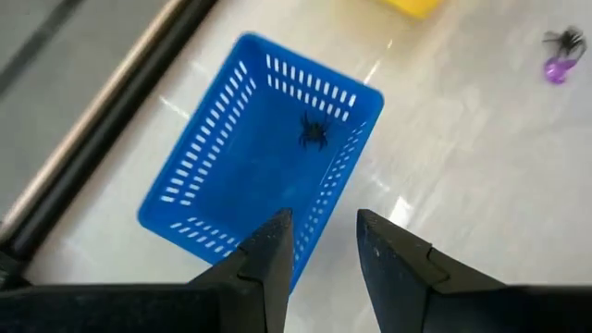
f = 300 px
1. What is the distance between the blue basket at pixel (264, 166) and the black spider at pixel (314, 131), measured point to point (meters)? Number only.
0.052
2. Estimate depth: the blue basket at pixel (264, 166). Give it in meters. Number only.
0.255
3. How far is the spot at (313, 301) away from the spot at (92, 48) (meters)? Number only.
1.415
4. How far apart are the spot at (559, 190) and the spot at (302, 161) in real space, point to point (meters)? Number only.
0.216
5. Between the spot at (160, 160) and the spot at (92, 48), which is further from where the shot was taken?
spot at (92, 48)
6. Compute the depth of the spot at (559, 190) in camera coordinates. Give it in meters. Number only.
0.247
